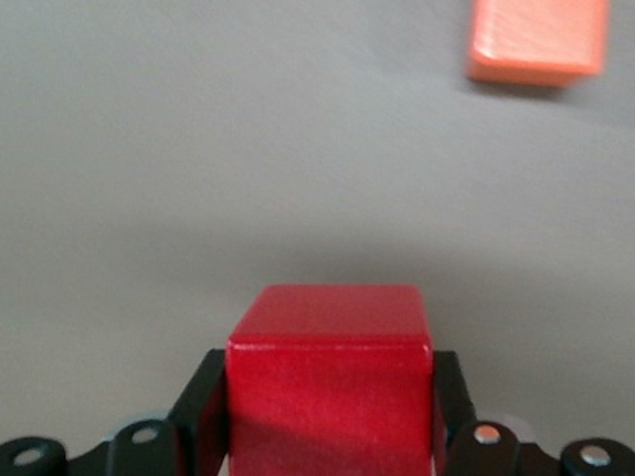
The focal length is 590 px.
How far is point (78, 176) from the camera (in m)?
0.300
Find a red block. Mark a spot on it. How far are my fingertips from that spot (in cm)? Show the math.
Where the fingertips would meet: at (330, 382), depth ≈ 16.4 cm
Red block: at (327, 359), depth ≈ 13.5 cm
Forward = object depth − fingertip depth = 13.5 − 16.4 = -2.9 cm
Right of the fingertips ≈ 0.1 cm
Down from the fingertips ≈ -1.6 cm
Distance = √(forward² + right² + down²) = √((-2.9)² + 0.1² + (-1.6)²) = 3.3 cm
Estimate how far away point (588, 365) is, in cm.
28.0
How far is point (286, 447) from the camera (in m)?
0.137
